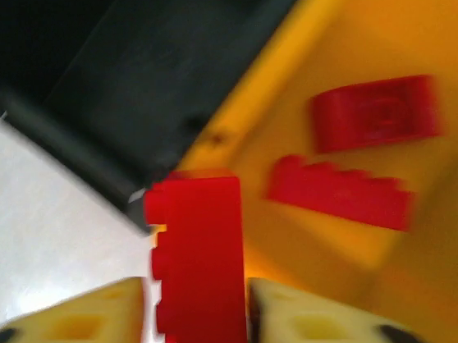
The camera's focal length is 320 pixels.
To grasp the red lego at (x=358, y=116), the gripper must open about 0.033 metres.
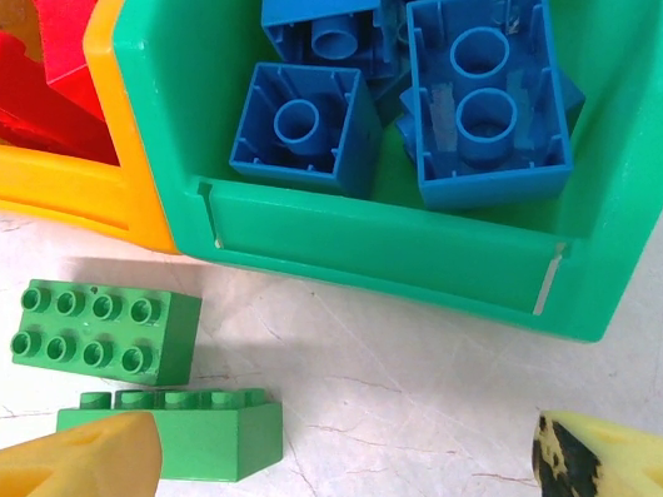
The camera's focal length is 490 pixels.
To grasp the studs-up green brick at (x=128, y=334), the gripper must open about 0.031 metres.
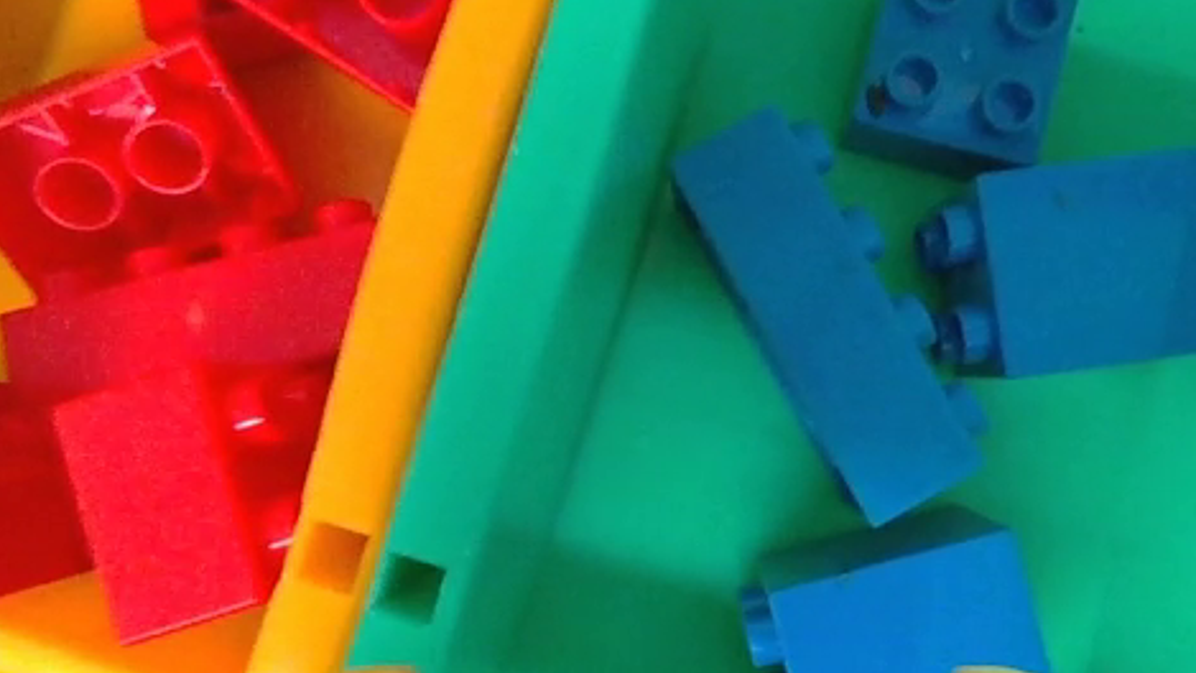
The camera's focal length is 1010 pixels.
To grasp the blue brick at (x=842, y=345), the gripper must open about 0.020 metres.
